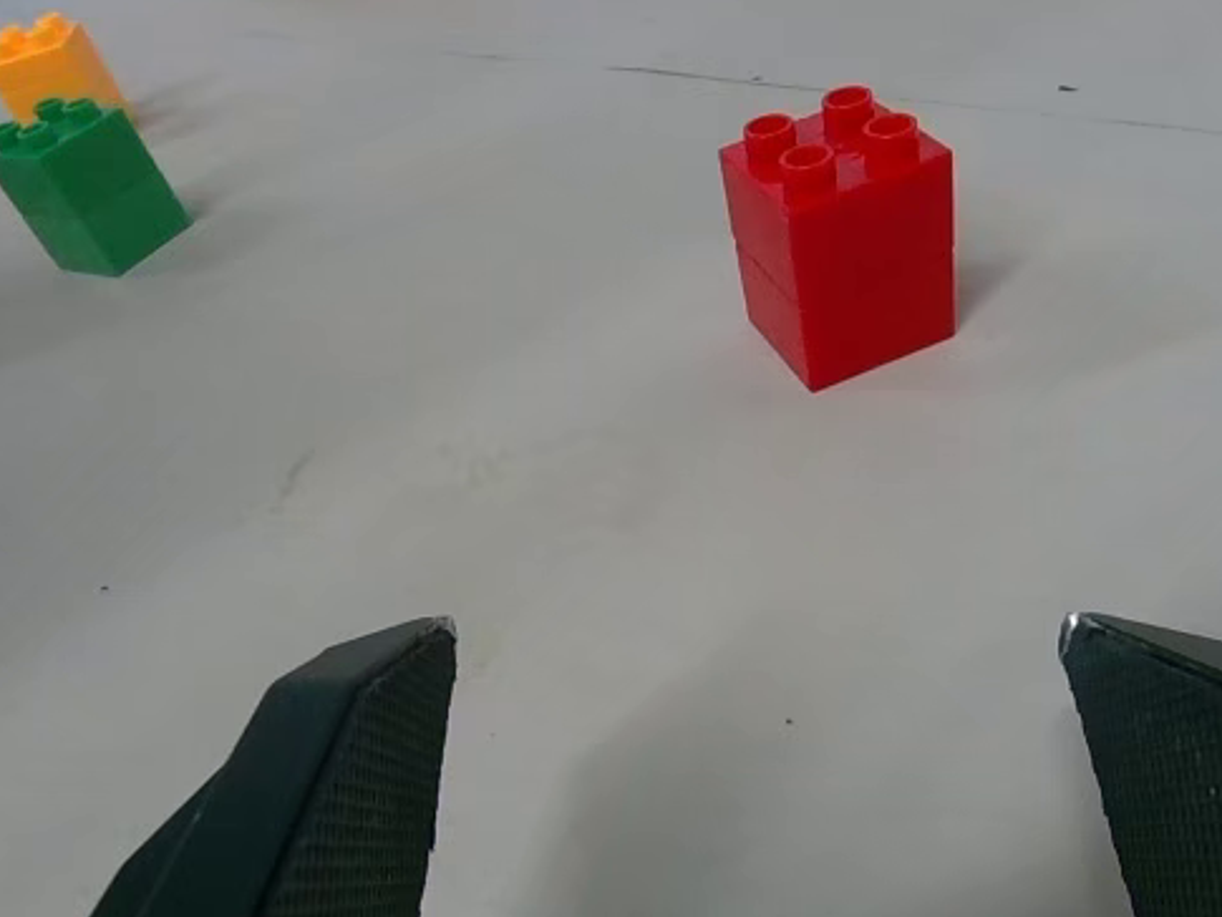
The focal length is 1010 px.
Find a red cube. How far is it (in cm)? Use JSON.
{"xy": [845, 238], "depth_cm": 16.2}
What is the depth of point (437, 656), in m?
0.10
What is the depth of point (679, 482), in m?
0.16
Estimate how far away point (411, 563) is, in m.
0.17
